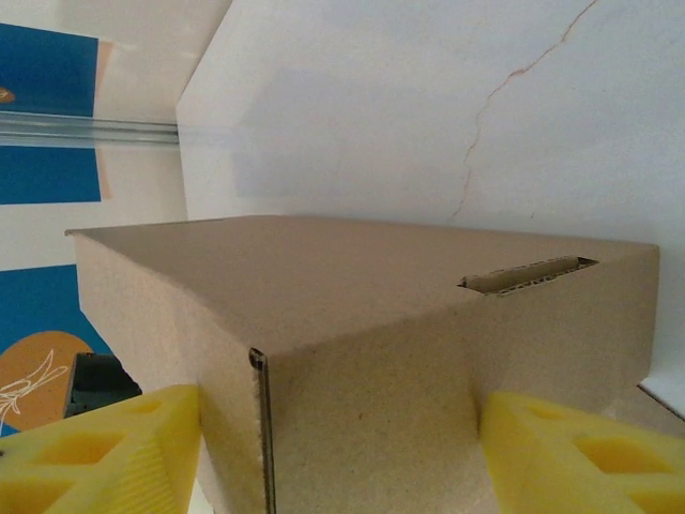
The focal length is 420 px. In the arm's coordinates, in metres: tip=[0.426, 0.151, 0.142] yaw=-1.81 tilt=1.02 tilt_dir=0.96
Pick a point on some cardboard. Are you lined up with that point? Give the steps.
Cardboard: pixel (346, 347)
Where the gripper would land if lowered vertically: (346, 407)
Offset right in the picture: about 0.014 m
Offset up in the picture: about 0.020 m
Picture right, in the arm's axes = (cos(yaw), sin(yaw)) = (cos(-1.81), sin(-1.81)) = (-0.237, -0.972)
Picture up, in the arm's axes = (-sin(yaw), cos(yaw)) = (0.972, -0.237)
Move = offset right * picture right + offset up * picture up = 0.014 * (-0.237, -0.972) + 0.020 * (0.972, -0.237) = (0.016, -0.018) m
Target = tip + move = (0.426, 0.151) + (0.016, -0.018) = (0.442, 0.133) m
Distance to move = sqrt(0.016^2 + (-0.018)^2) = 0.024 m
Lined up (within 0.02 m)? 0.024 >= 0.02, so no
